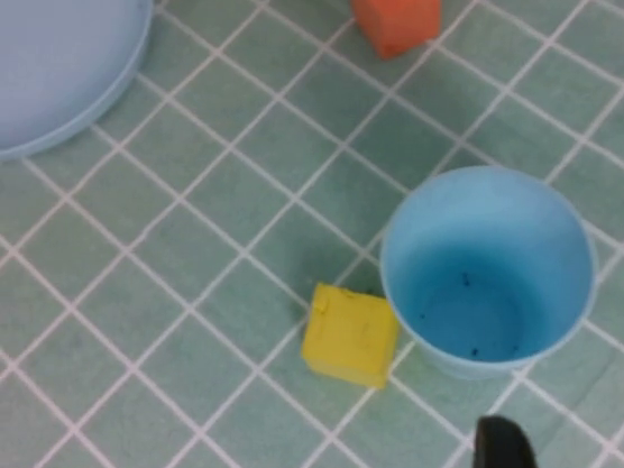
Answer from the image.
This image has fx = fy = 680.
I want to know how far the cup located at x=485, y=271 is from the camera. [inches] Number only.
13.8

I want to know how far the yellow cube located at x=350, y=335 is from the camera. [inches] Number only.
12.7

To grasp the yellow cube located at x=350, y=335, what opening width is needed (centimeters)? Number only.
4.4

